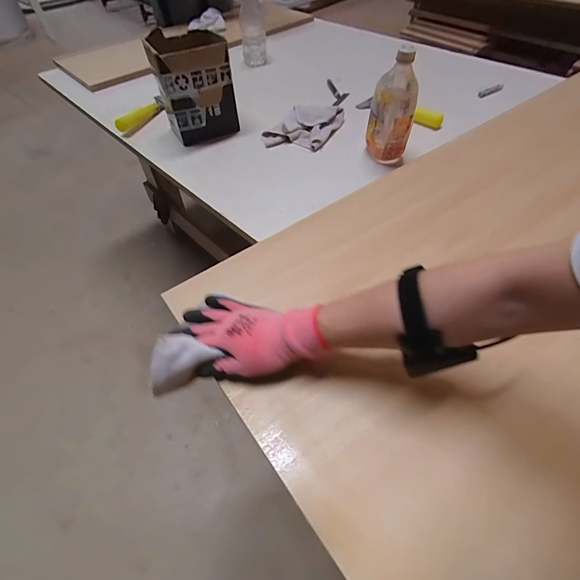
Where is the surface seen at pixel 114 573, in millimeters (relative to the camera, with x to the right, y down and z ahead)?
(-453, 730, 859)

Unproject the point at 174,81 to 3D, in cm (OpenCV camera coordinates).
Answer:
(-23.3, -42.2, 67.5)

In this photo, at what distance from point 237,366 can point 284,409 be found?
0.069 meters

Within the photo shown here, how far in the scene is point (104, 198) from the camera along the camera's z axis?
171.8cm

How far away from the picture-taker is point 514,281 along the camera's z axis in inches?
9.76

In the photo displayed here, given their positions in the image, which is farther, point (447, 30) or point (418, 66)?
point (447, 30)

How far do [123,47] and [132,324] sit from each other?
102.6cm

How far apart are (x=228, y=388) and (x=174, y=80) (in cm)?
63.1

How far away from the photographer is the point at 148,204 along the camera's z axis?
175.4 centimetres

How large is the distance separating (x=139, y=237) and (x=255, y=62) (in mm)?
979

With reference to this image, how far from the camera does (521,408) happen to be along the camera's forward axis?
1.173 feet

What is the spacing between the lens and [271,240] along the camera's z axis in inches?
21.15

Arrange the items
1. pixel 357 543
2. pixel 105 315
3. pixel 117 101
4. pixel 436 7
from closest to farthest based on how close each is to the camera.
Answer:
pixel 357 543 < pixel 117 101 < pixel 105 315 < pixel 436 7

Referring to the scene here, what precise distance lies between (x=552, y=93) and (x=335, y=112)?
0.544 m

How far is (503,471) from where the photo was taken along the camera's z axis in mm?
331

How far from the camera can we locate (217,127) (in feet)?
2.567

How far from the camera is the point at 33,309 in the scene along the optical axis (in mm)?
1418

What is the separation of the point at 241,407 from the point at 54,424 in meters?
1.122

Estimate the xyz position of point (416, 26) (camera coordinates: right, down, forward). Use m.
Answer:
(0.726, -1.516, 1.917)

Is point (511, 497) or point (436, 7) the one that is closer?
point (511, 497)

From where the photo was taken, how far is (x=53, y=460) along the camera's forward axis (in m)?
1.057

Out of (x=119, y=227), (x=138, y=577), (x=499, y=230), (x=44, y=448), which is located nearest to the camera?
(x=499, y=230)
